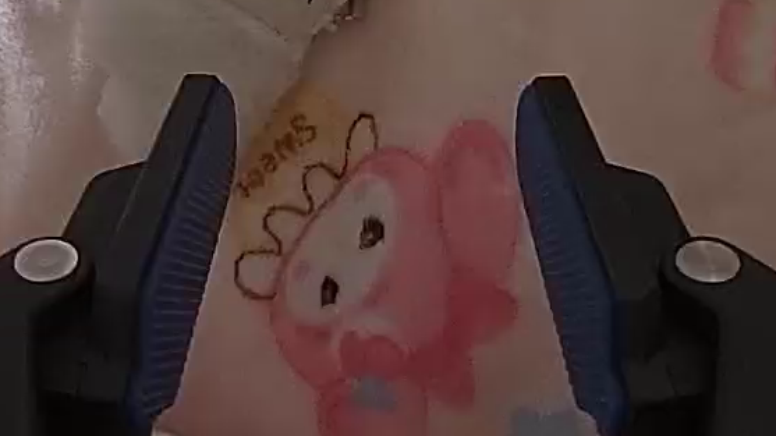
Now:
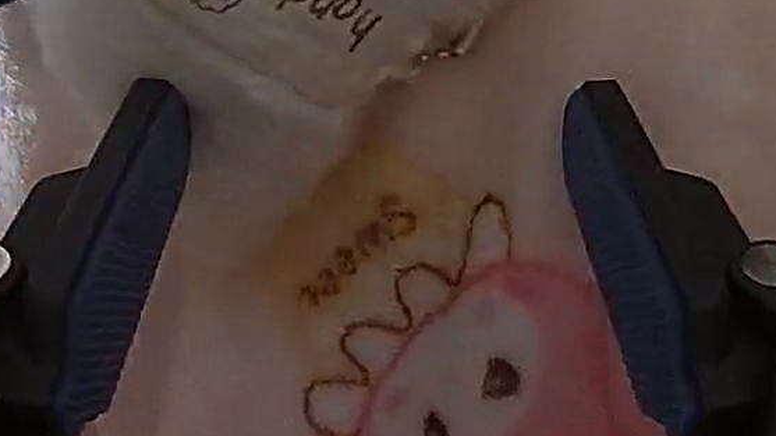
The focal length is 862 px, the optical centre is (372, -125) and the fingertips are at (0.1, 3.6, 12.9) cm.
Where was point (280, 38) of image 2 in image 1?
out of view
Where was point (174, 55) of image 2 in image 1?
[202, 10]
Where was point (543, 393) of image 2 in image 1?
[400, 239]
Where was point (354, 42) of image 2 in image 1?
out of view
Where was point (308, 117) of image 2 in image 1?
[280, 49]
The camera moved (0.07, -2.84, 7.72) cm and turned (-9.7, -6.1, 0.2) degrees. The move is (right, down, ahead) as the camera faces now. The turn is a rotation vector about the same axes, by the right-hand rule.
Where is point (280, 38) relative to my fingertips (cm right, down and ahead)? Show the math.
Match in image 1: out of view, so can't triangulate
Estimated depth ≈ 11.7 cm
Right of the camera = (x − centre x) × depth / focal length = (280 − 372) × 11.7 / 862 = -1.2 cm
Down from the camera = (y − centre y) × depth / focal length = (38 − (-125)) × 11.7 / 862 = 2.2 cm
From the fingertips = (right, down, depth) − fingertips = (-1.2, 2.2, 11.7) − (0.1, 3.6, 12.9) = (-1.3, -1.4, -1.2) cm
Is that point where the fingertips would close? maybe
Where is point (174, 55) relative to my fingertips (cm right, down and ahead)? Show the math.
Match in image 1: (202, 10)
Lens distortion: small
Corrected for the turn = (202, 10) rotated by (9.7, 6.1, -0.2) degrees = (298, -138)
Parallax in y = -138 − 55 = -193 px
Pixels from centre = -138 − (-125) = -13 px
Depth = (focal length × move down − pixels from centre × move ahead) / parallax = (862 × (-2.84) − (-13) × 7.72) / (-193) = (-2448.08 − (-100.36)) / (-193) = -2347.72 / (-193) = 12.2 cm
Right of the camera = (x − centre x) × depth / focal length = (174 − 372) × 12.2 / 862 = -2.8 cm
Down from the camera = (y − centre y) × depth / focal length = (55 − (-125)) × 12.2 / 862 = 2.5 cm
From the fingertips = (right, down, depth) − fingertips = (-2.8, 2.5, 12.2) − (0.1, 3.6, 12.9) = (-2.9, -1.1, -0.7) cm
Is that point where the fingertips would close? maybe
